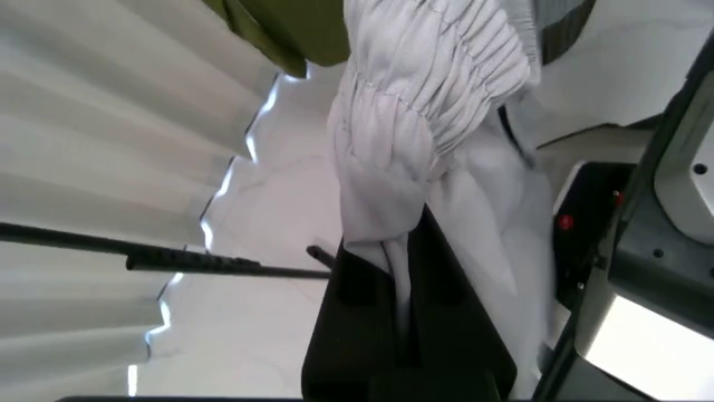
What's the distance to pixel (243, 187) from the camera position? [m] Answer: about 1.501 m
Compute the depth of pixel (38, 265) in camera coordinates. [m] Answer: about 1.097 m
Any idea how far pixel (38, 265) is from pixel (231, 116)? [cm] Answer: about 79.9 cm
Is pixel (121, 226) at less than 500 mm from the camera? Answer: no
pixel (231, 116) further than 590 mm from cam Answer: yes
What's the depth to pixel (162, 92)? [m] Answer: about 1.183 m
